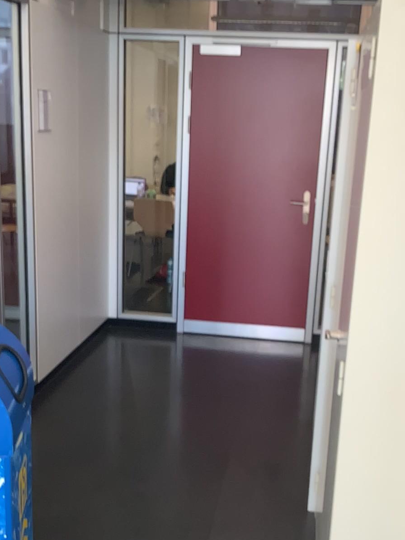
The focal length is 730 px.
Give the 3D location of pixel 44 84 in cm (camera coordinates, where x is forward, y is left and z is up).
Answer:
(416, 88, 103)

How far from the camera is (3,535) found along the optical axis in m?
1.66

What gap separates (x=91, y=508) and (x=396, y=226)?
189 centimetres

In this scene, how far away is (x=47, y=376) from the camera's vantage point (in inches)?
175

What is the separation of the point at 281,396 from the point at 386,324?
2611 millimetres

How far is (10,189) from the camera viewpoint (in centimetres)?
395

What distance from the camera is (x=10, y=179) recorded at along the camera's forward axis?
156 inches

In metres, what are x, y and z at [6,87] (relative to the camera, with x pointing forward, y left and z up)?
(3.85, 1.01, 0.94)

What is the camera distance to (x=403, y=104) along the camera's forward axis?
67.9 inches

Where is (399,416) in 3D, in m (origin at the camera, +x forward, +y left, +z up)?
(1.88, -0.51, -0.38)

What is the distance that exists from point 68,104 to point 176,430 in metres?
2.11

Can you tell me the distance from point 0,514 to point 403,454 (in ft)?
3.36

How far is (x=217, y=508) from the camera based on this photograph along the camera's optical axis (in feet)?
9.95

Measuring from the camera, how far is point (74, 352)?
487 centimetres

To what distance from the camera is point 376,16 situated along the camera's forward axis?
1716mm

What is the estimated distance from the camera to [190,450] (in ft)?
11.7
